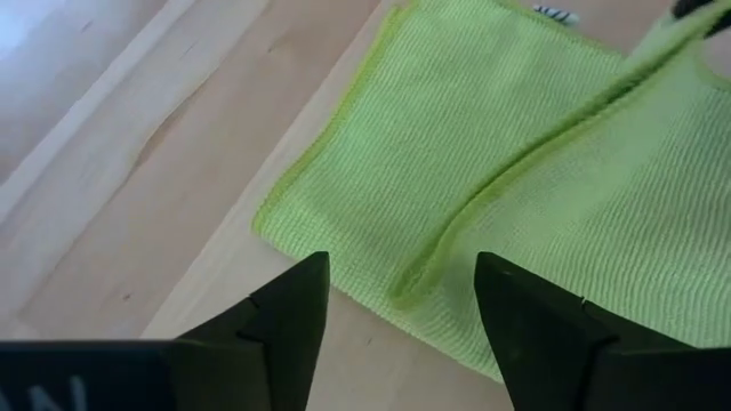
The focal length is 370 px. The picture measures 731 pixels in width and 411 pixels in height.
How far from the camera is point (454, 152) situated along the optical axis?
15.8 cm

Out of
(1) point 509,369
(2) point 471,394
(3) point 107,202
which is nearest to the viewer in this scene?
(1) point 509,369

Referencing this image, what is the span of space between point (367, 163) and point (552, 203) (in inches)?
3.03

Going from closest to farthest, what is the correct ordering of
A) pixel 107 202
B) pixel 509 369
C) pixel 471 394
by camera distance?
pixel 509 369 → pixel 471 394 → pixel 107 202

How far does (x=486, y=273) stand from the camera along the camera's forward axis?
98 mm

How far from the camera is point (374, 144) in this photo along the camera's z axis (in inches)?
6.33

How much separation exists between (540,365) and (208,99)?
6.57 inches

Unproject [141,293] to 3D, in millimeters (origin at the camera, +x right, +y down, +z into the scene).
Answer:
(-91, 34, 146)

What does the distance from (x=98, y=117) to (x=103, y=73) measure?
0.024 metres

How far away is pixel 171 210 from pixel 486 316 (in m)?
0.131

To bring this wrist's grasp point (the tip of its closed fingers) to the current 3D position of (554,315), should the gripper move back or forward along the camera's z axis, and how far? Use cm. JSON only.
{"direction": "back", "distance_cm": 4.1}

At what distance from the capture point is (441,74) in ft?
0.556

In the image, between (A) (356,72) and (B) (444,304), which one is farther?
(A) (356,72)

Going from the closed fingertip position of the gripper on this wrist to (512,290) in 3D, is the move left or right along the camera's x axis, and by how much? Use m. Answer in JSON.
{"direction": "right", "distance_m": 0.022}

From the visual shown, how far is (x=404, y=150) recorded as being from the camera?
15.9 centimetres

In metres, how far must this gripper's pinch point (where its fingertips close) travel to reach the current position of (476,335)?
0.047

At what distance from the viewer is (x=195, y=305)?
0.473ft

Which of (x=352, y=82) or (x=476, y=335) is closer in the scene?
(x=476, y=335)

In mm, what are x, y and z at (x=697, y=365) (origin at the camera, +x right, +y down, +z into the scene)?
(38, 18, 42)

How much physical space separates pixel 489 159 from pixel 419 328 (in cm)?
7.5

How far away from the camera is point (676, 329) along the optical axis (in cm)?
13.2

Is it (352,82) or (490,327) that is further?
(352,82)

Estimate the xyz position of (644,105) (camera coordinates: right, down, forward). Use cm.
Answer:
(11.8, -4.4, 15.6)

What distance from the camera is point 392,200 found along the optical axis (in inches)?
6.01

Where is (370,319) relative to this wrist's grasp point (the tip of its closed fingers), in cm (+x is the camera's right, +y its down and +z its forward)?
(-0.9, 2.3, 3.0)

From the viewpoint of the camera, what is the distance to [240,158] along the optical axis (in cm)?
16.1
